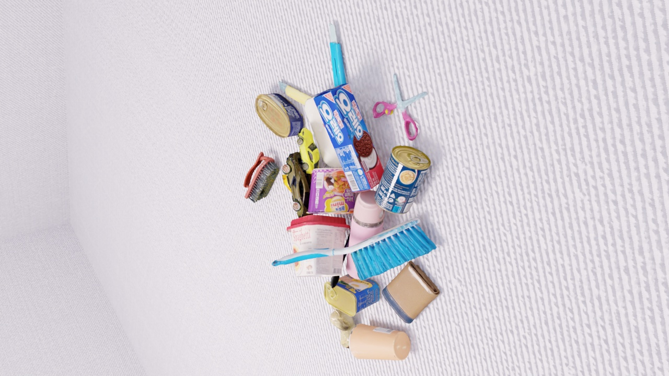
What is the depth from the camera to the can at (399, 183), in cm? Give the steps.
Opposite edges: (414, 148), (389, 211)
Real size across the line of sight ≈ 13.0 cm
Size in pixels = √((414 − 389)² + (211 − 148)²) = 68 px
Focal length ≈ 480 px
Distance from the camera = focal length × real size ÷ size in pixels = 480 × 13.0 ÷ 68 = 91.8 cm
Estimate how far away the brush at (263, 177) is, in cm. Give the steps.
Opposite edges: (272, 157), (248, 199)
Real size across the line of sight ≈ 12.7 cm
Size in pixels = √((272 − 248)² + (199 − 157)²) = 48 px
Distance from the camera = focal length × real size ÷ size in pixels = 480 × 12.7 ÷ 48 = 127.0 cm
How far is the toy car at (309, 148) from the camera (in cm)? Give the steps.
Opposite edges: (302, 128), (311, 173)
Real size across the line of sight ≈ 10.2 cm
Size in pixels = √((311 − 302)² + (173 − 128)²) = 46 px
Distance from the camera = focal length × real size ÷ size in pixels = 480 × 10.2 ÷ 46 = 106.4 cm
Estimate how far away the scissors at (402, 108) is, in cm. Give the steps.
Opposite edges: (373, 106), (418, 134)
Real size across the line of sight ≈ 10.1 cm
Size in pixels = √((418 − 373)² + (134 − 106)²) = 53 px
Distance from the camera = focal length × real size ÷ size in pixels = 480 × 10.1 ÷ 53 = 91.5 cm
